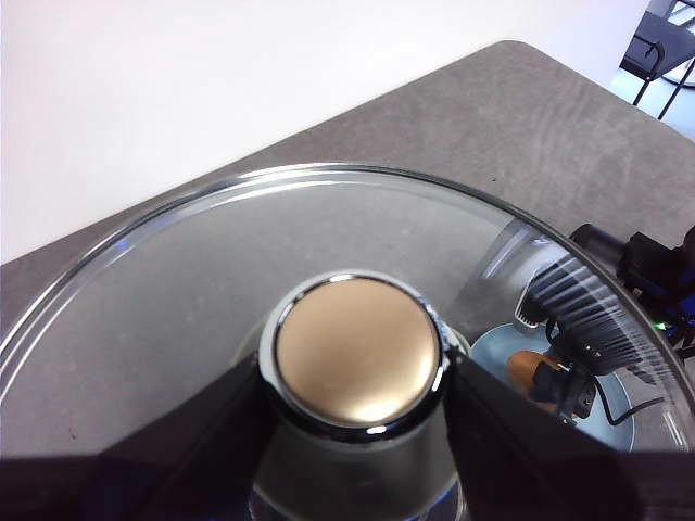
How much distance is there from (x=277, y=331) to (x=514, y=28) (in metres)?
1.176

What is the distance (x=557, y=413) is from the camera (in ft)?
1.426

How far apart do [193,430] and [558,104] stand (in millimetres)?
1013

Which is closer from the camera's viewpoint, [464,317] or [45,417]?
[45,417]

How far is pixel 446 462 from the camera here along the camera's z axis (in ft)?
0.389

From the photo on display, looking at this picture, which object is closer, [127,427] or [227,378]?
[227,378]

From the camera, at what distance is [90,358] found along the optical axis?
1.814ft

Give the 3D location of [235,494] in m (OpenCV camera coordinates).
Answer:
(-0.025, 0.048, 0.101)

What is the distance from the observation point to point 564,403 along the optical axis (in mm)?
444

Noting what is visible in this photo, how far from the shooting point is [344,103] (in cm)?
91.6

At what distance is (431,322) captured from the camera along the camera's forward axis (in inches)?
4.28

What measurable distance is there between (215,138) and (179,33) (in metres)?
0.181

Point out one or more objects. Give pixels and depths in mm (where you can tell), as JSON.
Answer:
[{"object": "glass lid", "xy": [197, 272]}, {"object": "plate", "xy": [494, 347], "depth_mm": 574}]

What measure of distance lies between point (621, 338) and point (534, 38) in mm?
1148

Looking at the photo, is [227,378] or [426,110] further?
[426,110]

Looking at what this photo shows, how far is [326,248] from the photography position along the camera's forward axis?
23.70 inches

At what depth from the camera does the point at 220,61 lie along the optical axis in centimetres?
69.3

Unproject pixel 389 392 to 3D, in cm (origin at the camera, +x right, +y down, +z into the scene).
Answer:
(0.7, 2.6, 9.9)
